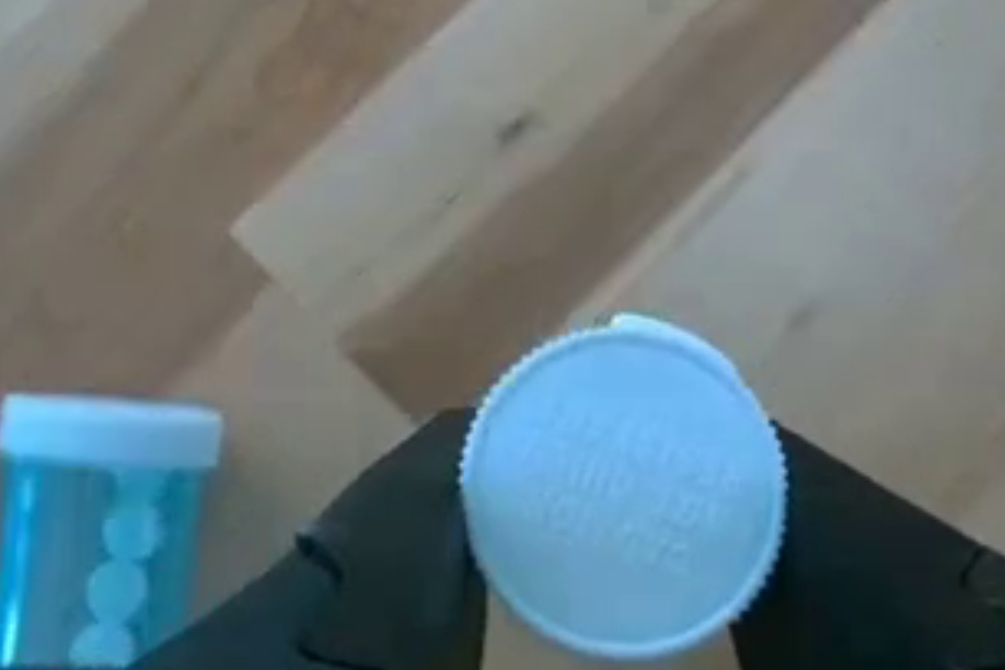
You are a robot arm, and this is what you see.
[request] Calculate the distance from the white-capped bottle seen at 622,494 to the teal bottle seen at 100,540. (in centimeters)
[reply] 8.3
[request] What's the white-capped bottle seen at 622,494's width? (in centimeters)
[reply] 2.5
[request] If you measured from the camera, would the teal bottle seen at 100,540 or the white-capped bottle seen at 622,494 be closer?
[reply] white-capped bottle
